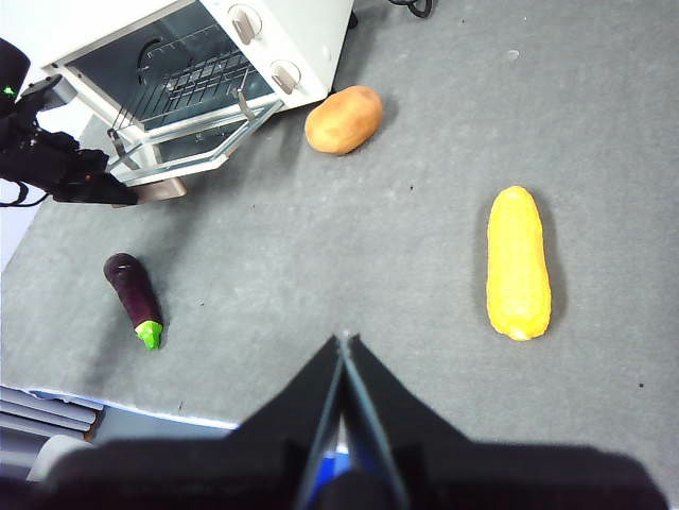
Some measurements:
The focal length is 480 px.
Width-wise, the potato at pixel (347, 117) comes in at 0.06 m.
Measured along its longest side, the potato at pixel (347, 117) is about 0.09 m.
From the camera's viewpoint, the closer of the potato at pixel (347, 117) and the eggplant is the potato.
